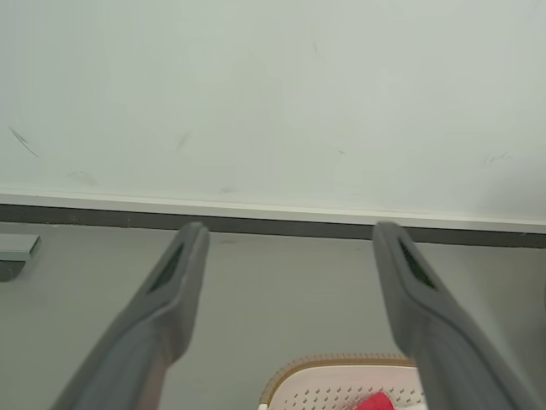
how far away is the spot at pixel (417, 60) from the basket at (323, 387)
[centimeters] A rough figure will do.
50 cm

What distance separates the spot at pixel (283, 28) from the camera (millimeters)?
611 mm

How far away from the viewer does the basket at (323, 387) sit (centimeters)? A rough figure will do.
47 cm

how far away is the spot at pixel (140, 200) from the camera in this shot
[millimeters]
778 mm

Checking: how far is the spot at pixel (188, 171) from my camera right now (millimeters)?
751 mm

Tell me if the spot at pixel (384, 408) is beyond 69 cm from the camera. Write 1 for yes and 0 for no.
0

